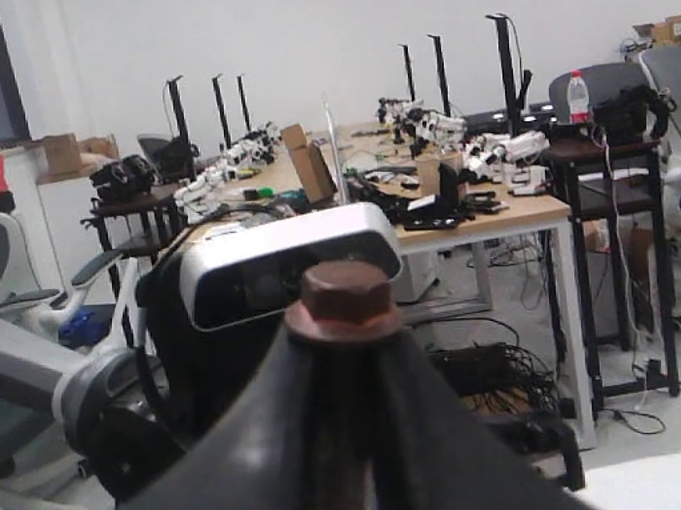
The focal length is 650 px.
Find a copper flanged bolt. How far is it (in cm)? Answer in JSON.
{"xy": [347, 305], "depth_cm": 10.4}
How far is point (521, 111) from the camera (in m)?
2.074
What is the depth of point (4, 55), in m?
4.144
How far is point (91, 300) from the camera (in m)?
2.738
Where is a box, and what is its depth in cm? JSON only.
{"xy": [308, 161], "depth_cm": 221.9}
